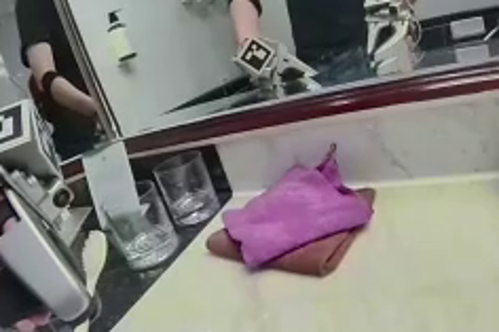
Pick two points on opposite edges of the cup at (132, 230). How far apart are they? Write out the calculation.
Real span ≈ 7.3 cm
Edge pixels: (114, 240), (165, 215)
Span in the image = √((165 − 114)² + (240 − 215)²) = 57 px
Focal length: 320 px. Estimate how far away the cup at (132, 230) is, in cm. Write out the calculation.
Depth = focal length × real span / span in the image = 320 × 7.3 / 57 = 41.0 cm
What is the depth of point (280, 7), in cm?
165.6
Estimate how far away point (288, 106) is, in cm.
40.7
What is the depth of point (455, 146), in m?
0.317
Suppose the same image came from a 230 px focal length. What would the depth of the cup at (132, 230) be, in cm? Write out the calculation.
Depth = focal length × real span / span in the image = 230 × 7.3 / 57 = 29.5 cm
